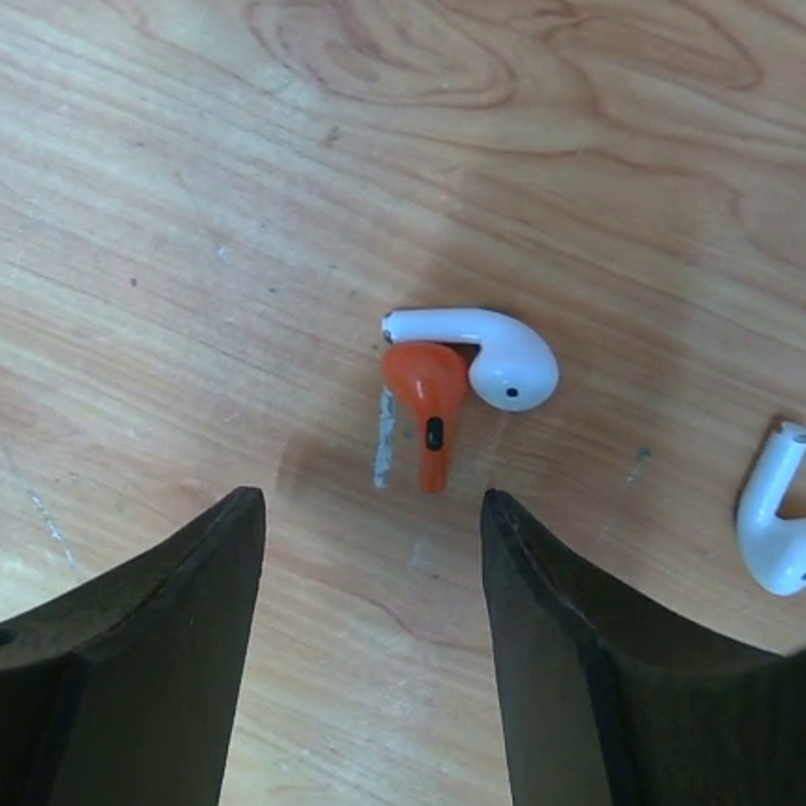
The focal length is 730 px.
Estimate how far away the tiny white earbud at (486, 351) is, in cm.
13.4
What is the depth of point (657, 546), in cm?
14.9
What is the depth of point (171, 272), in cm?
14.3
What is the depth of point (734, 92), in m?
0.113
